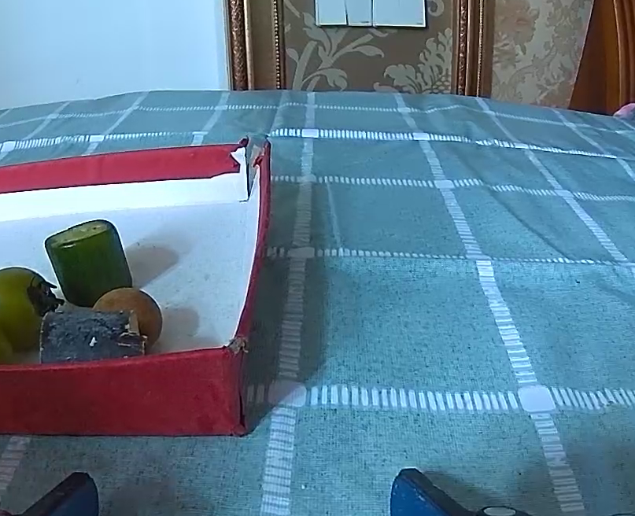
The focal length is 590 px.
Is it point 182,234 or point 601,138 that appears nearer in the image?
point 182,234

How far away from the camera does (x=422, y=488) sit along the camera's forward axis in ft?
0.401

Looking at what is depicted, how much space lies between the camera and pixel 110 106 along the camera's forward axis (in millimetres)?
576

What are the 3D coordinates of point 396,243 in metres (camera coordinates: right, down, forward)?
(0.040, -0.008, 0.302)

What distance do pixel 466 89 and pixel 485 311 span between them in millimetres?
760

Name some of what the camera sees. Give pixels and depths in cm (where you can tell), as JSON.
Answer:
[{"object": "counter", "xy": [488, 330], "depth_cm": 23.4}, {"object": "brown round fruit", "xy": [131, 312]}]

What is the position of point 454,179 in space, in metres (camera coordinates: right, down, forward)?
(0.092, -0.054, 0.386)

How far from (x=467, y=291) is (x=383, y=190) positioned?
0.392ft

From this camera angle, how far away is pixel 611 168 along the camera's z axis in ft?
1.450

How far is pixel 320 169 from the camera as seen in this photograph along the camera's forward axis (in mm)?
397

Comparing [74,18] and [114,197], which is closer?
[114,197]

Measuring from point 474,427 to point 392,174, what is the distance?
0.236 metres

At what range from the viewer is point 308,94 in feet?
1.962

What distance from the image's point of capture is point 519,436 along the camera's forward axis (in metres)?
0.181

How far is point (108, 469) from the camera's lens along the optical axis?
0.163 m

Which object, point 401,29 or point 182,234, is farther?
point 401,29

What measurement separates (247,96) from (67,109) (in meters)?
0.192

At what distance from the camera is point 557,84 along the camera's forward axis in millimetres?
1020
